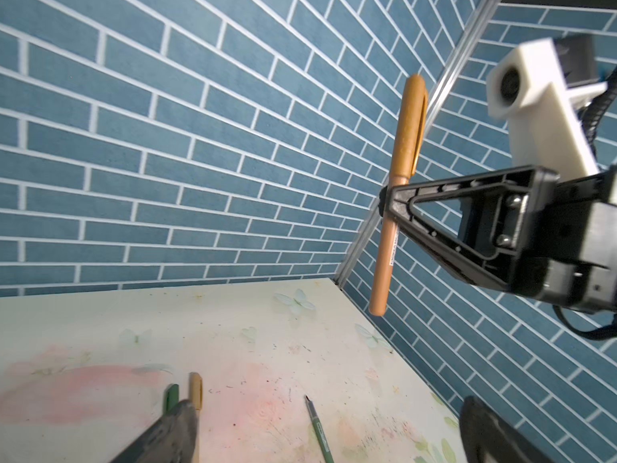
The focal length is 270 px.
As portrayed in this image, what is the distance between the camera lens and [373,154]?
0.747 meters

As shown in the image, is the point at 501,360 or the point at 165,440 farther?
the point at 501,360

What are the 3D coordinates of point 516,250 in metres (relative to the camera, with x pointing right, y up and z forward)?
(0.101, -0.009, 0.122)

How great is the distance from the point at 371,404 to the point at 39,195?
63.8 centimetres

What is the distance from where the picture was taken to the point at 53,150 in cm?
38.2

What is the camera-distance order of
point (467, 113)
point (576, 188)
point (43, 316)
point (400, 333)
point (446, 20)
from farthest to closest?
point (400, 333) → point (467, 113) → point (446, 20) → point (43, 316) → point (576, 188)

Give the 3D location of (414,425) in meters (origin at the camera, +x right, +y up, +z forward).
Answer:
(0.226, -0.384, 0.527)

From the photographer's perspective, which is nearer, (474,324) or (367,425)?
(367,425)

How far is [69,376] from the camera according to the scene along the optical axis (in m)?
0.367

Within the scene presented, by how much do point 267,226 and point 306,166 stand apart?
0.163 metres

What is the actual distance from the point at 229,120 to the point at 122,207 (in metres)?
0.216

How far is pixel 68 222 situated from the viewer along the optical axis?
428 mm

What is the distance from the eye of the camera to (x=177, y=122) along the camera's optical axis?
44.4cm

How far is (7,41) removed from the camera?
32.3 centimetres

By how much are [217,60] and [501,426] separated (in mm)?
503

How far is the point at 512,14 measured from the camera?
64.6cm

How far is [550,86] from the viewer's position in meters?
0.146
